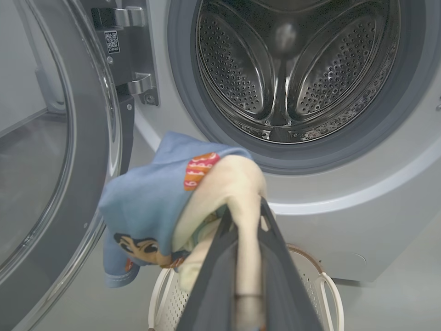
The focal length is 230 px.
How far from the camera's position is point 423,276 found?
23.46 inches

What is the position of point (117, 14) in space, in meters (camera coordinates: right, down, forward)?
(-0.109, -0.159, 0.249)

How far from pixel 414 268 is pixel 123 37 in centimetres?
92.1

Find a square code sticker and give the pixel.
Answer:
(111, 42)

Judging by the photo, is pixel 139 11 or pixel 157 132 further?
pixel 157 132

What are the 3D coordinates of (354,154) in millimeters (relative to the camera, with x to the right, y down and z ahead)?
(219, -20, 347)

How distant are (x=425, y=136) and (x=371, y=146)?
71 mm

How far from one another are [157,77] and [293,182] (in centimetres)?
27.5

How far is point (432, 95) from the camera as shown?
0.27 meters

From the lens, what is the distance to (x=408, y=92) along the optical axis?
0.913ft

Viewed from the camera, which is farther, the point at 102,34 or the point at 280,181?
the point at 280,181

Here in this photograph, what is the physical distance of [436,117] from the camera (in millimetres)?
279

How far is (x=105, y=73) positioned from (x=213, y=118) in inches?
6.26

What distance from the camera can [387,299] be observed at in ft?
1.73

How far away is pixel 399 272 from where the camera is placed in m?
0.60

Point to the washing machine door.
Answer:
(91, 174)

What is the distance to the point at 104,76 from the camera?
232mm

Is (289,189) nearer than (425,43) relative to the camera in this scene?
No

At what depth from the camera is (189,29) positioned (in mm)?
283

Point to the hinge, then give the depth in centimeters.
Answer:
[142, 85], 31.0 centimeters
